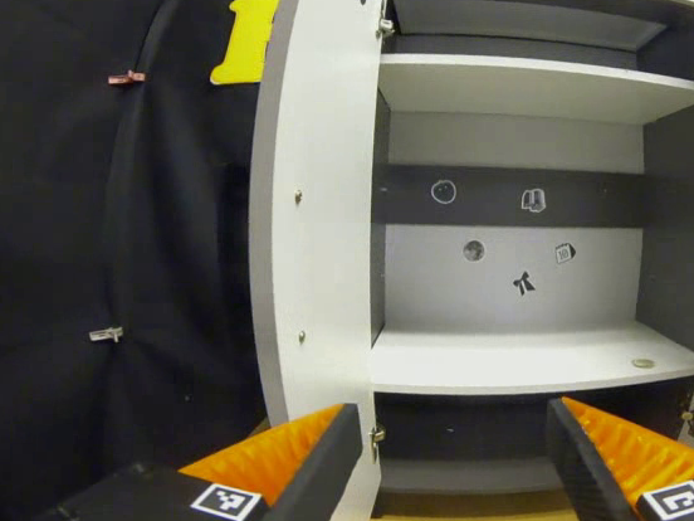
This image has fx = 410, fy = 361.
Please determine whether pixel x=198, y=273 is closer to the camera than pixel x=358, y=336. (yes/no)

no

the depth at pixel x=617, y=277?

65.1 cm

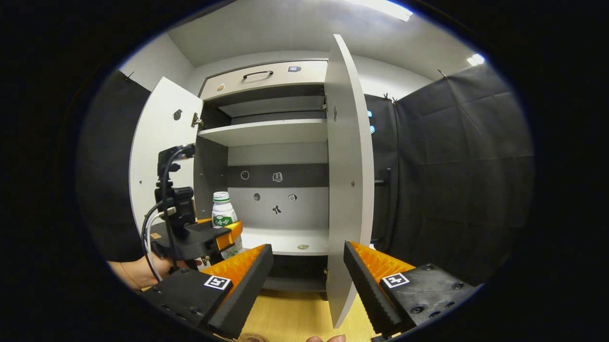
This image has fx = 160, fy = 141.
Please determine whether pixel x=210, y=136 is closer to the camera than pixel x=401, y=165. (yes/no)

yes

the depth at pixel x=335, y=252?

29.8 cm

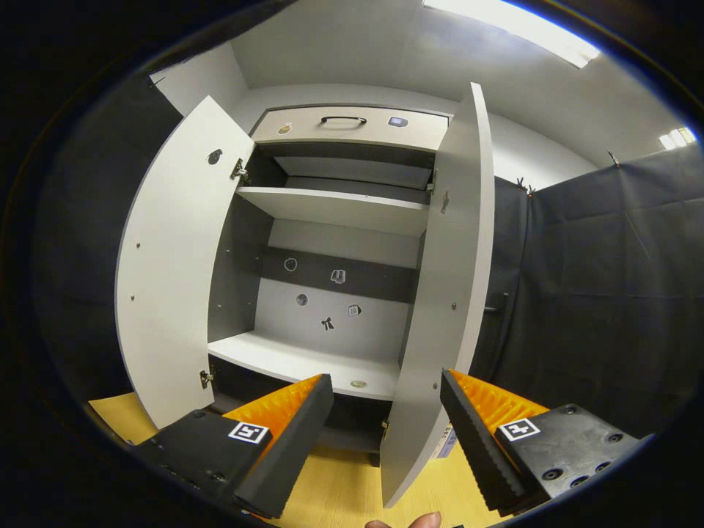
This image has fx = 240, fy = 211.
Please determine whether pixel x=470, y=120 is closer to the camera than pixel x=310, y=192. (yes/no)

yes

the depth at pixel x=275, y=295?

77.2 cm

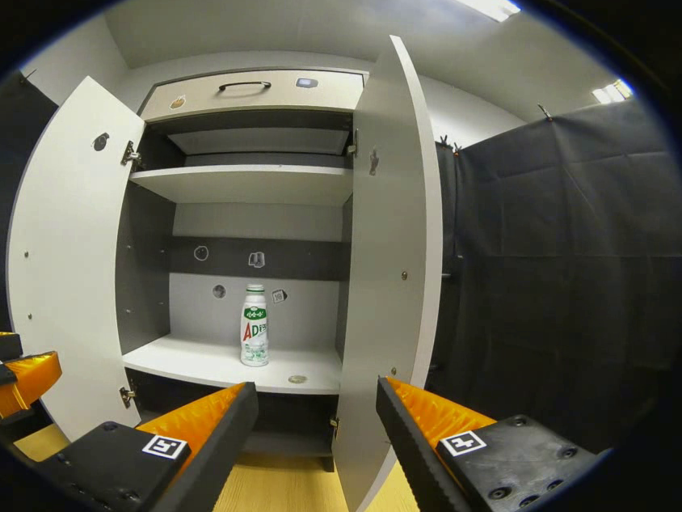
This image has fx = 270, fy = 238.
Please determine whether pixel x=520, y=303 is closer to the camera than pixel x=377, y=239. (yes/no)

no

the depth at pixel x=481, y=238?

101.3 cm

